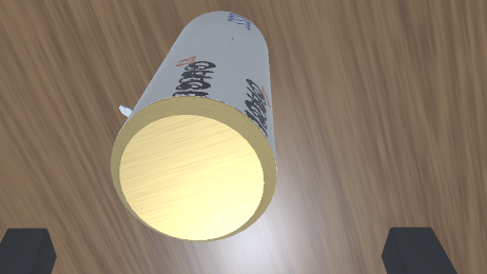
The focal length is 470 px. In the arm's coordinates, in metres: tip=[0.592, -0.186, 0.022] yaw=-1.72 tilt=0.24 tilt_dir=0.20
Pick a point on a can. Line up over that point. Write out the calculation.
Can: at (201, 135)
Where the gripper would land: (228, 147)
Offset right in the image ≈ -0.009 m
Offset up in the image ≈ 0.004 m
Image right, in the arm's axes = (cos(yaw), sin(yaw)) = (cos(-1.72), sin(-1.72)) = (-0.149, -0.989)
Image up, in the arm's axes = (-sin(yaw), cos(yaw)) = (0.989, -0.149)
Move = offset right × image right + offset up × image up = -0.009 × (-0.149, -0.989) + 0.004 × (0.989, -0.149) = (0.005, 0.008) m
New position = tip + move = (0.592, -0.186) + (0.005, 0.008) = (0.597, -0.178) m
Length of the move = √(0.005² + 0.008²) = 0.009 m
Lined up before the move (within 0.02 m)? 0.009 < 0.02, so yes
